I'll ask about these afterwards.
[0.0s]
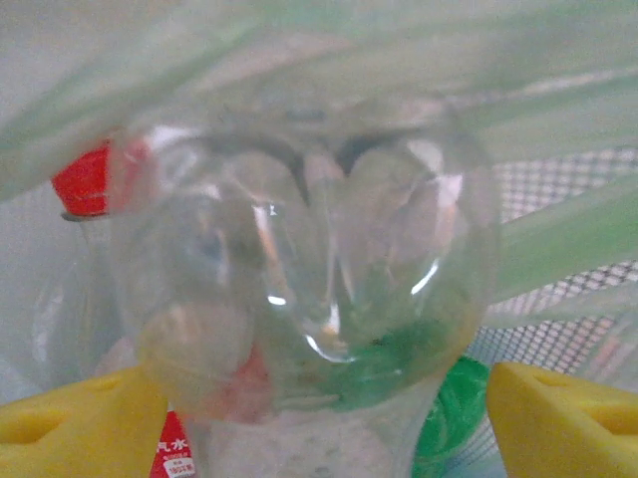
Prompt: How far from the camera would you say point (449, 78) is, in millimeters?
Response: Approximately 335 mm.

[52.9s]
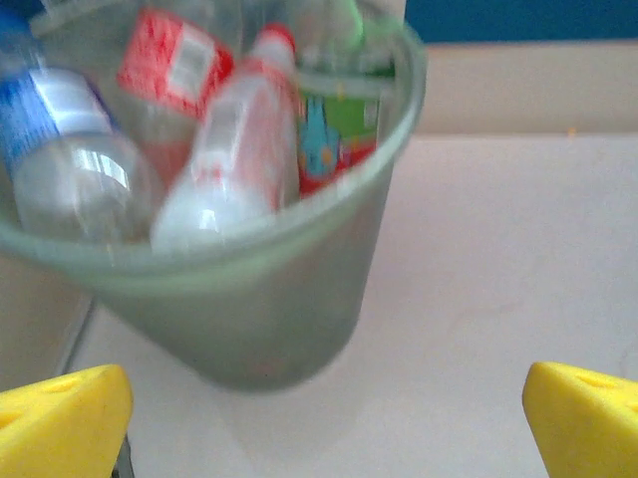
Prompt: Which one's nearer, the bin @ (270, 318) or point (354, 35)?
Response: The bin @ (270, 318).

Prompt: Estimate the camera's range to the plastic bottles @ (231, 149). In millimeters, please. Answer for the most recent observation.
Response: Approximately 199 mm.

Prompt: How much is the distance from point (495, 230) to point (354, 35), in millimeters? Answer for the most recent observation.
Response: Approximately 319 mm.

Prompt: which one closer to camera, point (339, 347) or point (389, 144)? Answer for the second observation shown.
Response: Point (389, 144).

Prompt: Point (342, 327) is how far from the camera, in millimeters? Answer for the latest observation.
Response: Approximately 336 mm.

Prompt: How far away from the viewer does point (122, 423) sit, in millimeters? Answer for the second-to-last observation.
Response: Approximately 76 mm.

